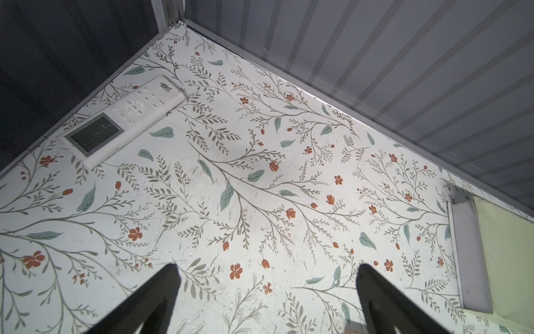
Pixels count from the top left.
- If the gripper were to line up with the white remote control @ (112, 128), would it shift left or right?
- That's left.
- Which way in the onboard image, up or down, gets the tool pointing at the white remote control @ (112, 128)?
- Up, toward the white remote control @ (112, 128).
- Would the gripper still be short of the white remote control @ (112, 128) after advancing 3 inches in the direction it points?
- Yes.
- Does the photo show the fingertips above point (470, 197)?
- No.
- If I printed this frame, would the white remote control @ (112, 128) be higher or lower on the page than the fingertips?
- In the frame, the white remote control @ (112, 128) appears higher than the fingertips.
